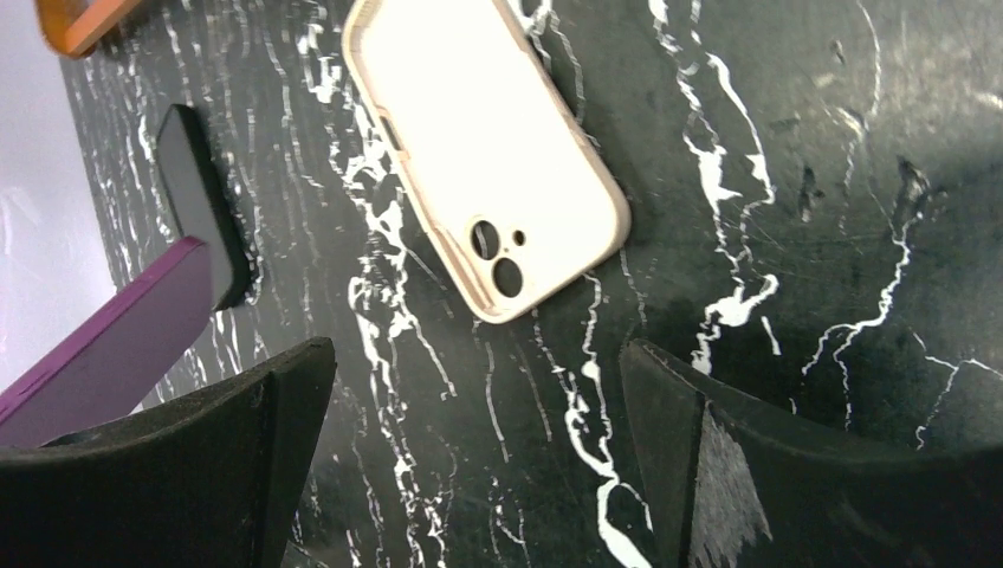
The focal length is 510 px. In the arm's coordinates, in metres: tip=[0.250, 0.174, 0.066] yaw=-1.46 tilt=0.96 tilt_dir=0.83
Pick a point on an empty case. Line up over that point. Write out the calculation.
Empty case: at (473, 130)
Going straight down, the gripper lands at: (577, 315)
Error right in the picture ≈ -0.045 m
Error up in the picture ≈ 0.067 m
Picture right, in the arm's axes = (cos(yaw), sin(yaw)) = (cos(-1.46), sin(-1.46)) = (0.111, -0.994)
Picture up, in the arm's axes = (-sin(yaw), cos(yaw)) = (0.994, 0.111)
Move = error right × picture right + error up × picture up = -0.045 × (0.111, -0.994) + 0.067 × (0.994, 0.111) = (0.062, 0.052) m
New position = tip + move = (0.250, 0.174) + (0.062, 0.052) = (0.312, 0.226) m
Length of the move = √(0.062² + 0.052²) = 0.081 m
Lined up already (within 0.02 m)? 0.081 ≥ 0.02, so no
